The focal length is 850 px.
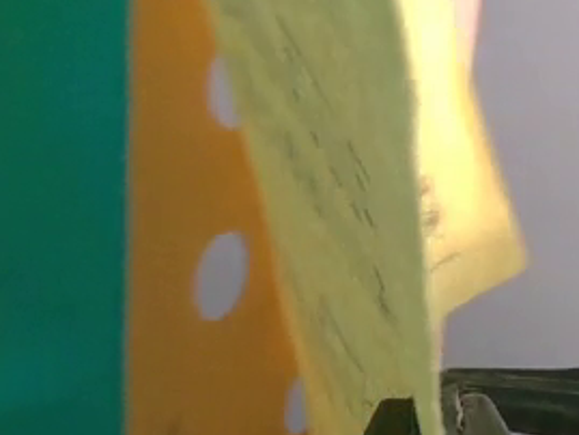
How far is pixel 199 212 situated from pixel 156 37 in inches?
1.66

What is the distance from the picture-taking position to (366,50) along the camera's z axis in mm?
89

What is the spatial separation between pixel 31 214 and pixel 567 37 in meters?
0.53

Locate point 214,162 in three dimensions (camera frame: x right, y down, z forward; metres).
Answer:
(-0.016, -0.012, 0.187)

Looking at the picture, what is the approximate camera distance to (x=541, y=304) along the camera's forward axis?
63.1 centimetres

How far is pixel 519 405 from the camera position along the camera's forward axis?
0.21 m

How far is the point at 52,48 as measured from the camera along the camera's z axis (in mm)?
135

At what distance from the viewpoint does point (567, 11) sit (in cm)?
59.1

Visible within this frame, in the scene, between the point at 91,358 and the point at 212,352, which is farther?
the point at 212,352

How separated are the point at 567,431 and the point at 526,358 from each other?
45.0 centimetres

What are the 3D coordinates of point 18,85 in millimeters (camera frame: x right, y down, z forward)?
(-40, -20, 132)

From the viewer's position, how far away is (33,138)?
0.14 m

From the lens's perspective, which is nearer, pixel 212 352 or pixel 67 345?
pixel 67 345

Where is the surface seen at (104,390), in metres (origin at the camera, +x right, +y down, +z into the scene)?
(-0.031, 0.030, 0.156)

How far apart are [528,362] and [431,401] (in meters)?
0.59

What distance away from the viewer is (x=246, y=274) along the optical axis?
0.20 meters

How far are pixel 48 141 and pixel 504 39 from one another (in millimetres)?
521

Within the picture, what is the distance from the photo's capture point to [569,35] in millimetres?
594

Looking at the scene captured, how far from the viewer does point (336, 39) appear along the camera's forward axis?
97mm
